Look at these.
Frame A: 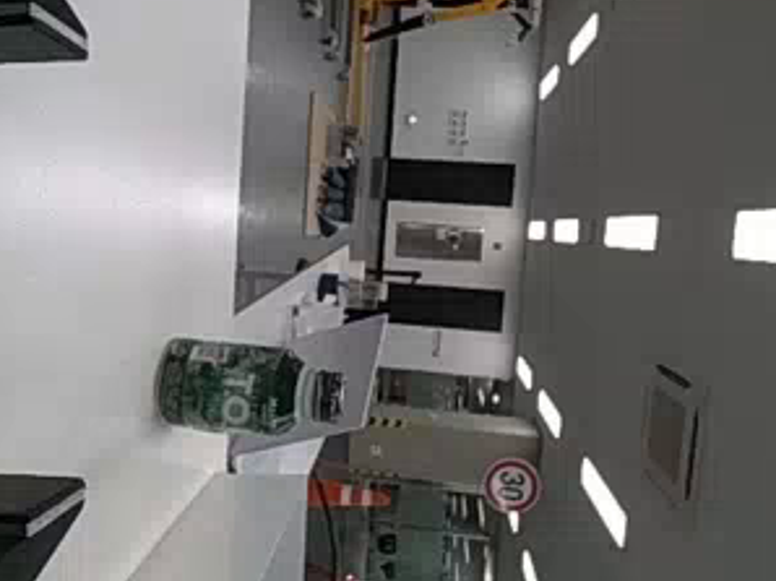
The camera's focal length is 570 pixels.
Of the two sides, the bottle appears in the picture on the left.
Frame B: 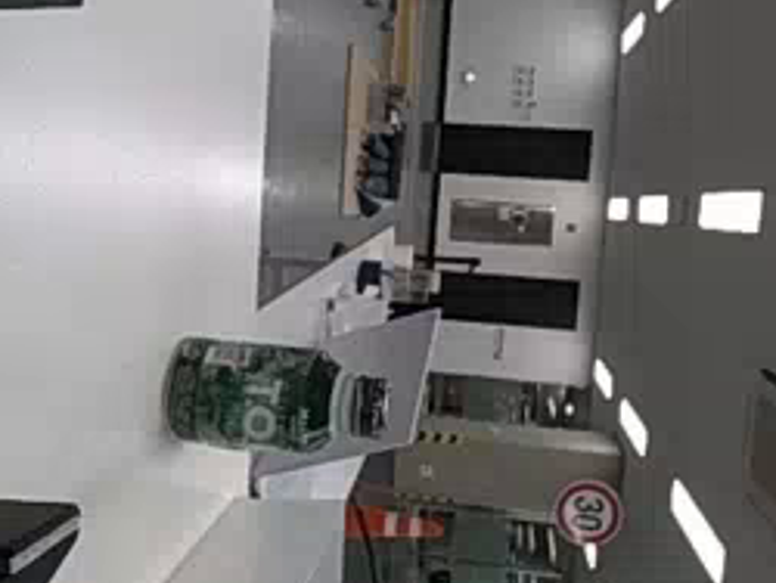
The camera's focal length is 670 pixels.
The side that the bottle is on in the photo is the left.
